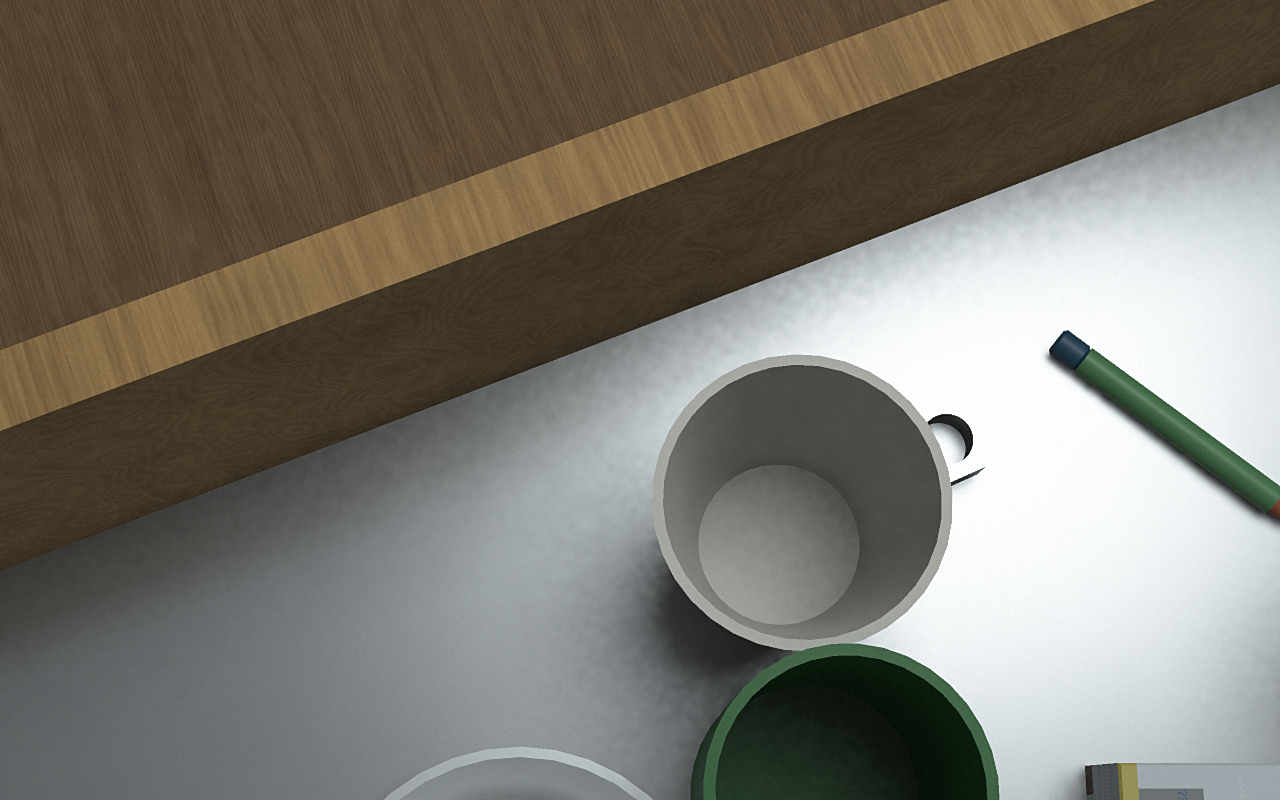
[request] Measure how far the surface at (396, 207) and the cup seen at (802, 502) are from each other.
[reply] 17.6 centimetres.
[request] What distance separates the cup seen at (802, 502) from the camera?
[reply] 53.5 centimetres.
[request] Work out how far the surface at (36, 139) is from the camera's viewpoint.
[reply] 150.1 centimetres.
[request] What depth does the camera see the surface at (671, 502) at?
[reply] 47.1 centimetres.
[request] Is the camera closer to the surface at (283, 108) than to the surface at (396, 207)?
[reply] No.
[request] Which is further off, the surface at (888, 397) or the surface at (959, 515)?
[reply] The surface at (959, 515).
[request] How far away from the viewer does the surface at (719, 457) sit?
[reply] 51.1 centimetres.
